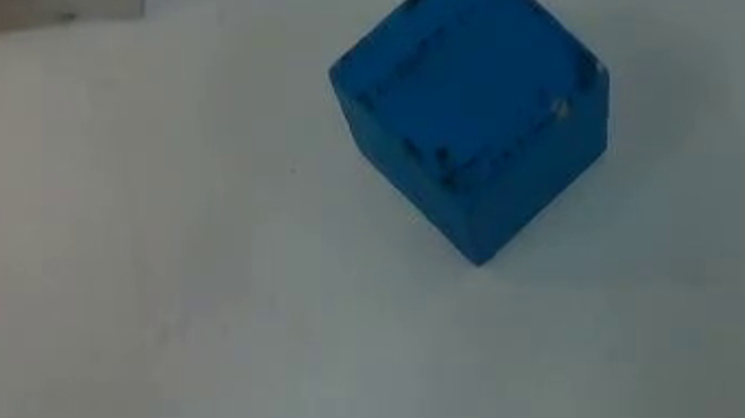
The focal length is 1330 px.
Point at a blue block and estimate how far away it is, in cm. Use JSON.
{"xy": [475, 101], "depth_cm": 32.1}
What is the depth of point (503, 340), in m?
0.360
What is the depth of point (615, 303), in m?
0.361
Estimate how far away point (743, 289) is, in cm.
36.1
